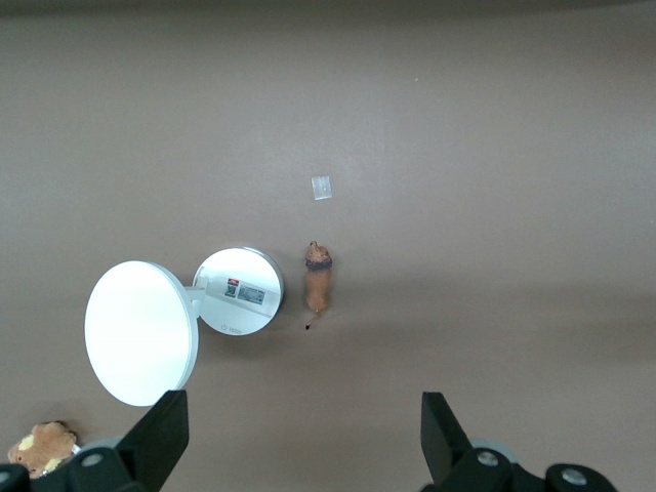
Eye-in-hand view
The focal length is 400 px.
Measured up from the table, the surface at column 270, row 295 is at 1.2 inches.
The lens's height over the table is 21.7 inches.
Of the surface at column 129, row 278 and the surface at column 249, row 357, the surface at column 249, row 357 is lower.
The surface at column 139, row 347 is 9.6 inches above the table.
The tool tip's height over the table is 15.4 inches.
